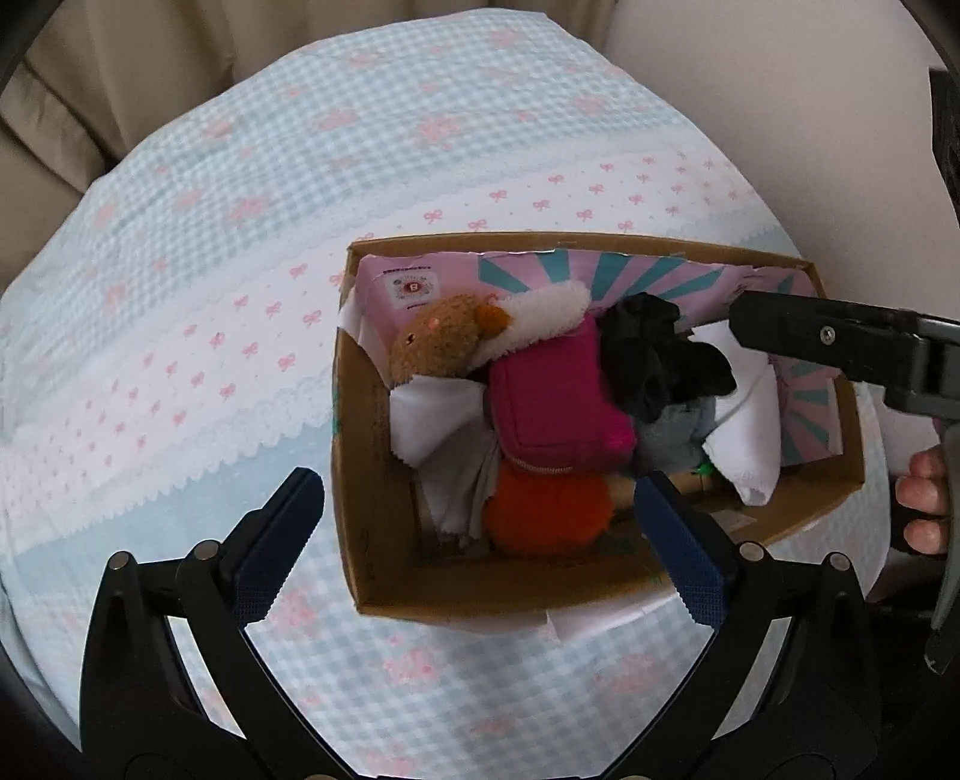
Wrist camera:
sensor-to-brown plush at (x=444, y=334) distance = 18.0 cm.
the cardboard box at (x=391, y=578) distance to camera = 15.5 cm.
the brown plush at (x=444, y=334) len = 6.0 cm.
